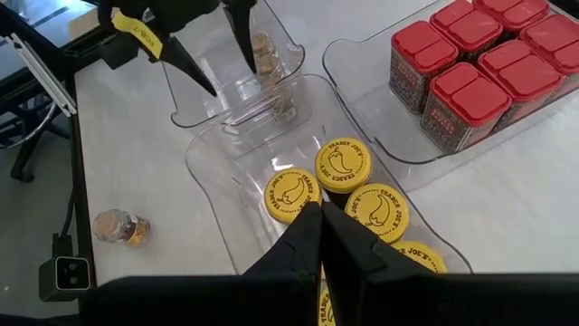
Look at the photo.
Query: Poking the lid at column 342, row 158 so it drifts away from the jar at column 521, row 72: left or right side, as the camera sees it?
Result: Right.
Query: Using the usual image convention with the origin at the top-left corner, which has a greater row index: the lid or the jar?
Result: The lid.
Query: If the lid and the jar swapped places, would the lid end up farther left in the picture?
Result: No.
